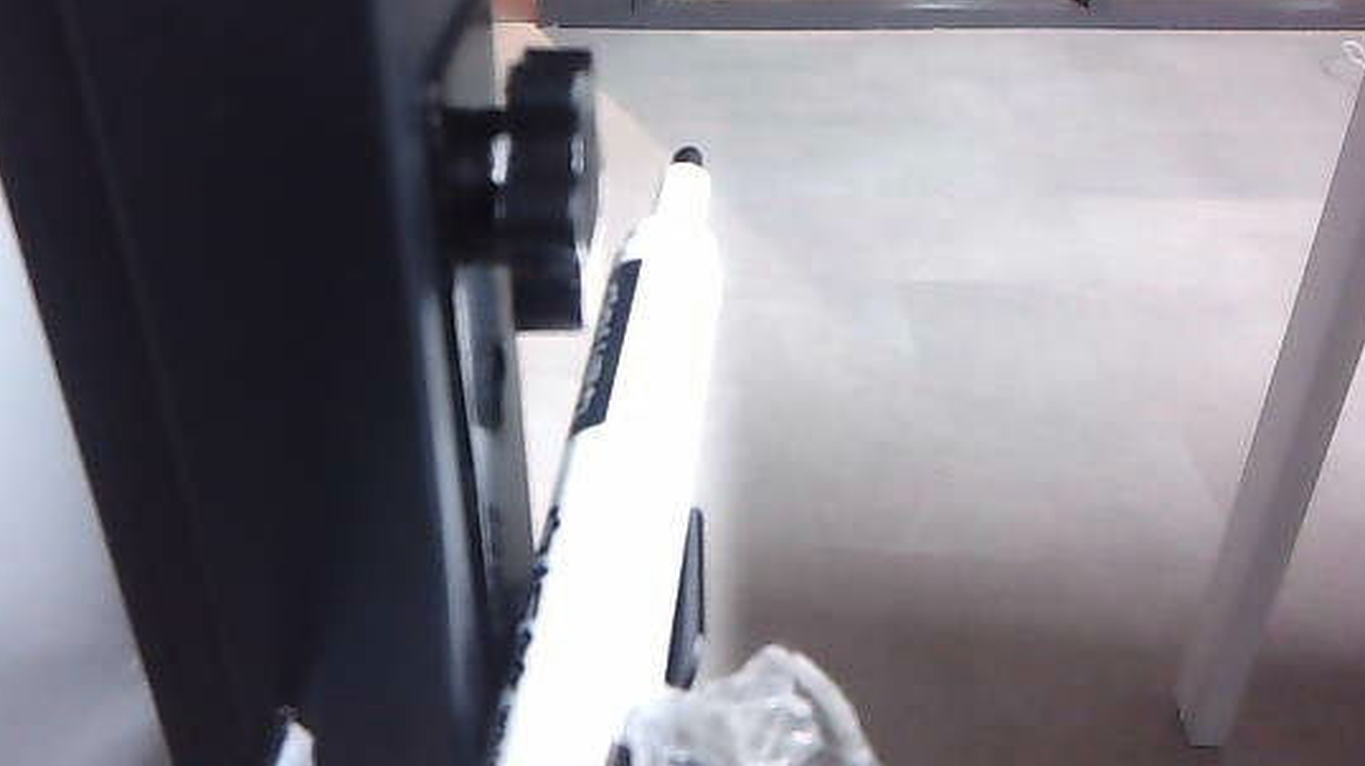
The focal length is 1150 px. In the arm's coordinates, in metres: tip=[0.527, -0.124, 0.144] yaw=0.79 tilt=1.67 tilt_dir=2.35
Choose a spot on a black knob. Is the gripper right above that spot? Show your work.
Black knob: pixel (531, 176)
Going straight down, the gripper lands at: (475, 724)
Gap right in the image ≈ 0.006 m
Gap up in the image ≈ 0.011 m
Image right, in the arm's axes = (cos(yaw), sin(yaw)) = (cos(0.79), sin(0.79)) = (0.704, 0.710)
Image up, in the arm's axes = (-sin(yaw), cos(yaw)) = (-0.710, 0.704)
Move = gap right * image right + gap up * image up = 0.006 * (0.704, 0.710) + 0.011 * (-0.710, 0.704) = (-0.004, 0.012) m
Target = tip + move = (0.527, -0.124) + (-0.004, 0.012) = (0.523, -0.112) m
Length of the move = sqrt((-0.004)^2 + 0.012^2) = 0.013 m
Lined up (within 0.02 m)? 0.013 < 0.02, so yes
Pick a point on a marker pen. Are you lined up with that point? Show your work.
Marker pen: pixel (620, 434)
Going straight down, the gripper lands at: (475, 724)
Gap right in the image ≈ 0.013 m
Gap up in the image ≈ 0.044 m
Image right, in the arm's axes = (cos(yaw), sin(yaw)) = (cos(0.79), sin(0.79)) = (0.704, 0.710)
Image up, in the arm's axes = (-sin(yaw), cos(yaw)) = (-0.710, 0.704)
Move = gap right * image right + gap up * image up = 0.013 * (0.704, 0.710) + 0.044 * (-0.710, 0.704) = (-0.022, 0.040) m
Target = tip + move = (0.527, -0.124) + (-0.022, 0.040) = (0.505, -0.084) m
Length of the move = sqrt((-0.022)^2 + 0.040^2) = 0.046 m
Lined up (within 0.02 m)? 0.046 >= 0.02, so no
